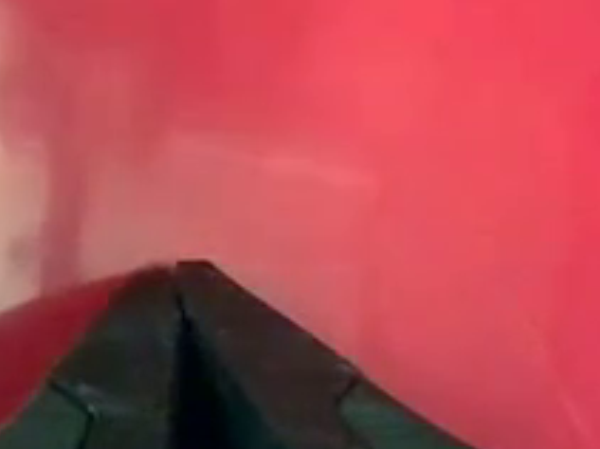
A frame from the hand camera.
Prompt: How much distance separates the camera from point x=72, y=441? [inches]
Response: 2.5 in.

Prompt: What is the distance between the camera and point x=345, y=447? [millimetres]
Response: 66 mm.

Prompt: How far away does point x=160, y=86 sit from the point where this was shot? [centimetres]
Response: 10.6 cm.

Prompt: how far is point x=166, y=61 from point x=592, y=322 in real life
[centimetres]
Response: 6.5 cm.

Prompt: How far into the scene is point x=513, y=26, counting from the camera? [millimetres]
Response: 126 mm.

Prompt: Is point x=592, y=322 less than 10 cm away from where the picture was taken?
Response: No.

